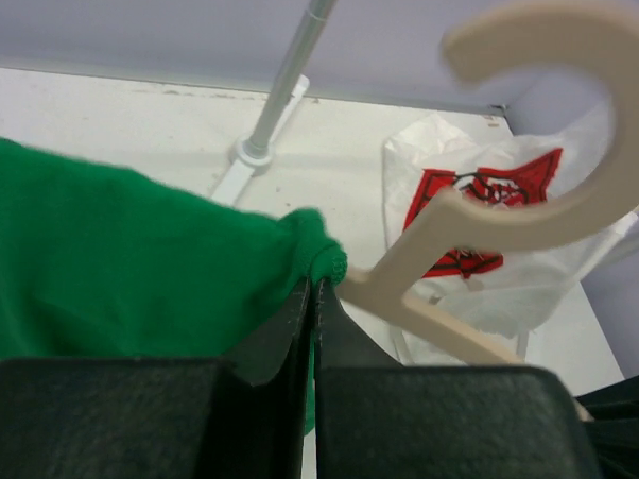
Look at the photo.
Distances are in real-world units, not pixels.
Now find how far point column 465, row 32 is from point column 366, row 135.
Estimated: 0.631 metres.
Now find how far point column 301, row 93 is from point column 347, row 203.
Estimated: 0.200 metres.
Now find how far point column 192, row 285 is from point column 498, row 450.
Estimated: 0.152 metres.
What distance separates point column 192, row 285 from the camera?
That's 0.169 metres.
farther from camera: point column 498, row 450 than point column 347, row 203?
no
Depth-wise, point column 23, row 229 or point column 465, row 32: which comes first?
Point column 465, row 32, it seems.
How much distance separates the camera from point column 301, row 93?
About 0.678 metres from the camera.
